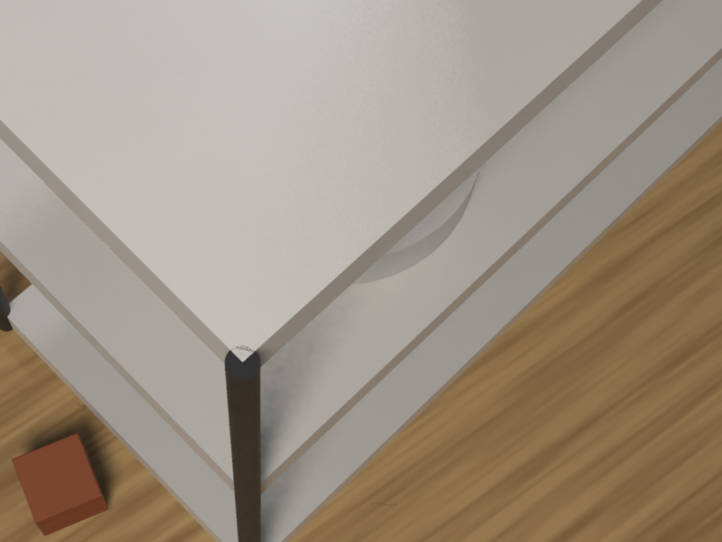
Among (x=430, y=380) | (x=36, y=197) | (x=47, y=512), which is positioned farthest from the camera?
(x=430, y=380)

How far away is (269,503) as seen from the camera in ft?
2.104

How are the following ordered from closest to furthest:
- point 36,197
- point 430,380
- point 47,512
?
point 36,197
point 47,512
point 430,380

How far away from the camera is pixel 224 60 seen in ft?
1.267

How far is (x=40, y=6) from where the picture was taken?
0.389 meters

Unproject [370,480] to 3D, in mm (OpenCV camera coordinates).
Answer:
(4, 95, 666)

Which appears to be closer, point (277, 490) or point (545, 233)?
point (277, 490)

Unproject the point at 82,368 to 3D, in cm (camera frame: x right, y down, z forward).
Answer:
(-12.5, 4.4, 65.8)

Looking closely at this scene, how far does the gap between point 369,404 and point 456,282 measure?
0.488 feet

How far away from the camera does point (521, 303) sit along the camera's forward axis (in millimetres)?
683

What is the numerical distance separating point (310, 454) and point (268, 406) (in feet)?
0.491

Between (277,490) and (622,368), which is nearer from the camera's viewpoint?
(277,490)

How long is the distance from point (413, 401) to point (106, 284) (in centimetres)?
19.2

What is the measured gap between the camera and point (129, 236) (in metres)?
0.366

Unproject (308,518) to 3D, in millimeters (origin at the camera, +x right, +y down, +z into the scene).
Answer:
(-23, 109, 647)

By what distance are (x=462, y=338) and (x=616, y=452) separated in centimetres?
8.9

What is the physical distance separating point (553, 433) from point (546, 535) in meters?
0.048

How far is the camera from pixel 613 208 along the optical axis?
2.309 feet

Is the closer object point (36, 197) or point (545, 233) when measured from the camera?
point (36, 197)

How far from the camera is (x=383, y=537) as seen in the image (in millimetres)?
657

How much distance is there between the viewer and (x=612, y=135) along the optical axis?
0.552 m

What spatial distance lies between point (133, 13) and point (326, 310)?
0.161m

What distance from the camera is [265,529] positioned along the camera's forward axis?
0.637 m
